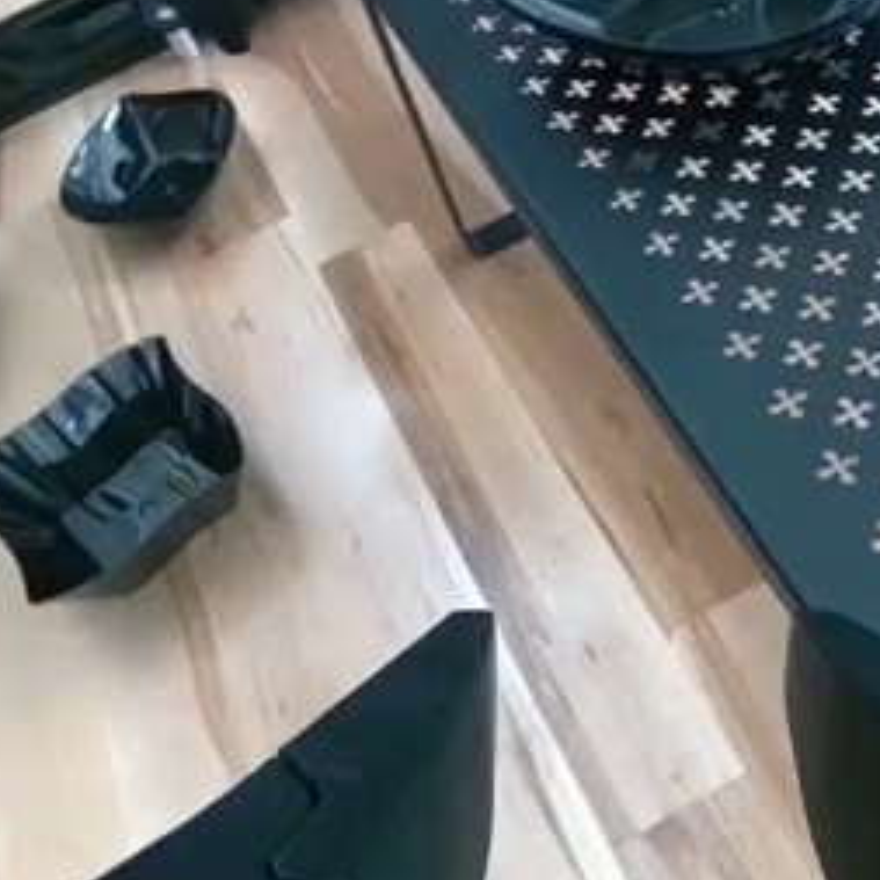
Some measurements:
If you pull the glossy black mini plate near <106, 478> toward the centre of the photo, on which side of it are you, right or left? Right
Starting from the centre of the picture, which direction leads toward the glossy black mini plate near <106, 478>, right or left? Left
